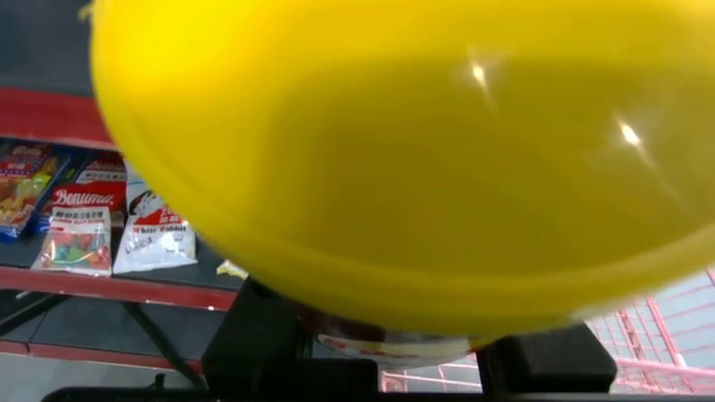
What is the depth value of the spot at pixel (139,217)? Tell me briefly.
Answer:
Looks like 646 mm.
What distance is the spot at pixel (66,286) from the camera at? Tell me briefly.
Answer:
Close to 635 mm.
Which one is closer to the lens, the spot at pixel (59,302) or the spot at pixel (217,268), in this image? Answer in a sentence.
Answer:
The closer one is the spot at pixel (217,268).
